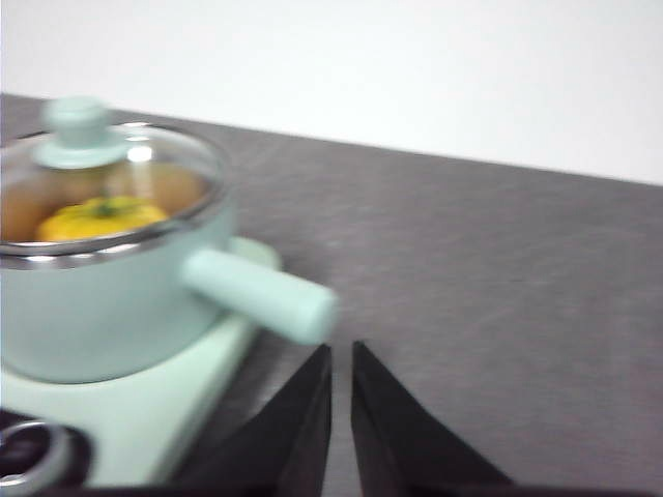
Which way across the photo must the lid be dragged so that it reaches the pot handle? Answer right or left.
right
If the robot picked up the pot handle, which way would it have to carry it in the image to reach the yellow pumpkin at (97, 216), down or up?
up
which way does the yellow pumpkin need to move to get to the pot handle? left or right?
right
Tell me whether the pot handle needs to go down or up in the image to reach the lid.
up
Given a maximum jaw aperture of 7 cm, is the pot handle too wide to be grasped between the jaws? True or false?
false
